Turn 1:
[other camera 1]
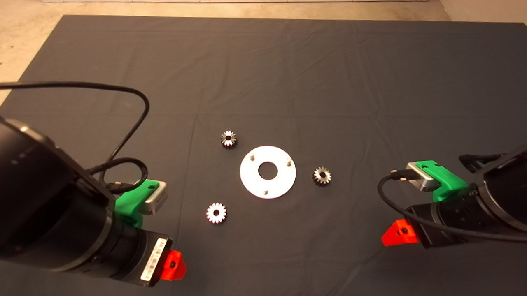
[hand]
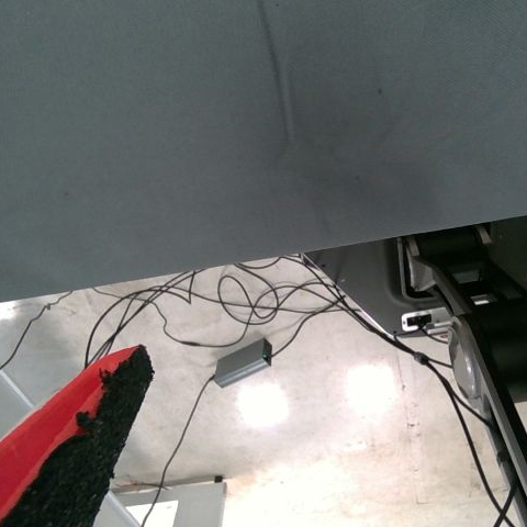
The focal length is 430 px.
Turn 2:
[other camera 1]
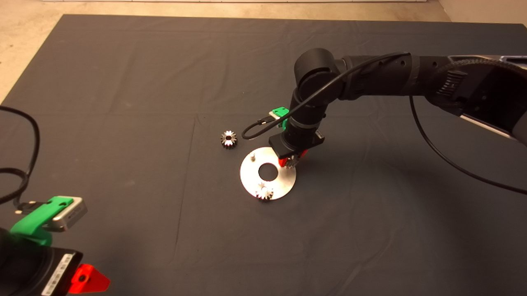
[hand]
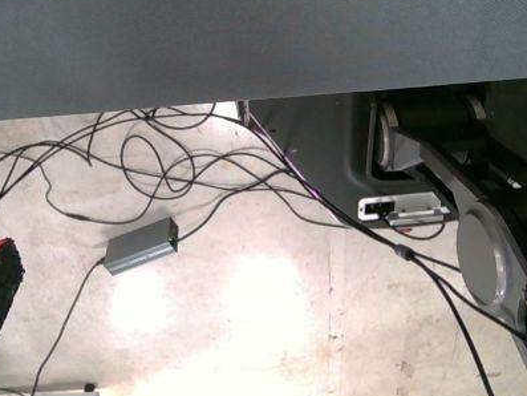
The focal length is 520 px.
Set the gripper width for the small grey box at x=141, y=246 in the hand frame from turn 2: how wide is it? 10 cm.
